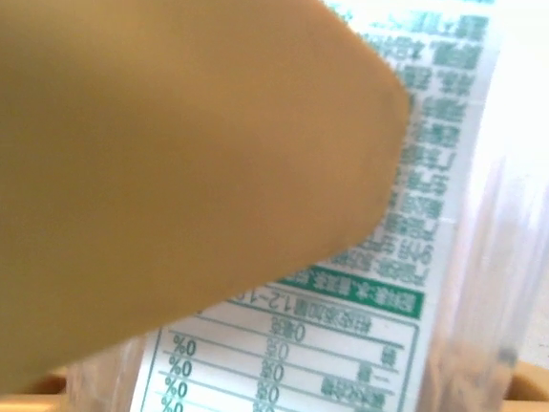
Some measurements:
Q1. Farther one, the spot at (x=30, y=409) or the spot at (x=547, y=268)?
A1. The spot at (x=547, y=268) is deeper.

